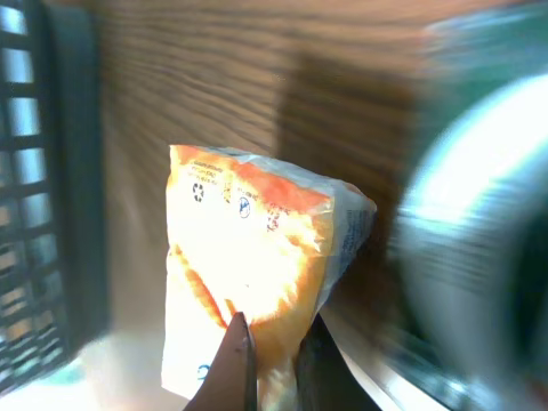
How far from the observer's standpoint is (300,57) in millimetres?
109

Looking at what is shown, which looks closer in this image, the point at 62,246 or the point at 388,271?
the point at 388,271

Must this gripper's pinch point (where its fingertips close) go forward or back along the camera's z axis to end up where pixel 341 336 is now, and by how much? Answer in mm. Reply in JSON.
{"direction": "forward", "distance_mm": 19}

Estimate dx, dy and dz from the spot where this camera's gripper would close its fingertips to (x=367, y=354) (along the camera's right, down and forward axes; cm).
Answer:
(2.9, 0.8, 1.2)

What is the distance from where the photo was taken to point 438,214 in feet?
0.273

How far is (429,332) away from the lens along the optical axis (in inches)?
3.52

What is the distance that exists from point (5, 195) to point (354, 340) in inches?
10.75

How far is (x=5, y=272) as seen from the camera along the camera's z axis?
11.20 inches

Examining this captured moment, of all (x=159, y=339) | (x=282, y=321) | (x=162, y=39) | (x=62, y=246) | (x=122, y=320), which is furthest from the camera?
(x=122, y=320)

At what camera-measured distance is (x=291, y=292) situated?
0.252 feet

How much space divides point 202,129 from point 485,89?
116 millimetres

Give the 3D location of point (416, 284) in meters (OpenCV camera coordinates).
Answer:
(0.034, 0.019, 0.090)

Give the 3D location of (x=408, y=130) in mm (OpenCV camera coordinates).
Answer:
(31, -17, 86)

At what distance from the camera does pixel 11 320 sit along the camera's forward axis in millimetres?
303

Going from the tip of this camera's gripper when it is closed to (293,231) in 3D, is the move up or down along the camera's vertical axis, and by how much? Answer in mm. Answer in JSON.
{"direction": "up", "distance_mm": 29}

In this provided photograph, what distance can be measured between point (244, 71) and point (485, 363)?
4.37 inches

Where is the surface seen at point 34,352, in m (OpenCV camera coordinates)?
(-0.217, 0.133, 0.329)

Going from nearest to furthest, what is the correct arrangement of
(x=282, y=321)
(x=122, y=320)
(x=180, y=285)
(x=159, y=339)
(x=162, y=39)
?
(x=282, y=321)
(x=180, y=285)
(x=162, y=39)
(x=159, y=339)
(x=122, y=320)

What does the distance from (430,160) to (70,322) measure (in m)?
0.365

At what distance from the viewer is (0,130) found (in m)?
0.248

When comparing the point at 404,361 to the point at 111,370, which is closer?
the point at 404,361

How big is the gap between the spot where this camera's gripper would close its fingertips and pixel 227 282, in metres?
0.020

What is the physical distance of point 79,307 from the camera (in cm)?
34.3

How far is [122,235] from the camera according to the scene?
0.292 m

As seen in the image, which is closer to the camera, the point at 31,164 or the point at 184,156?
the point at 184,156

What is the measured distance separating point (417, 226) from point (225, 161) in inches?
1.87
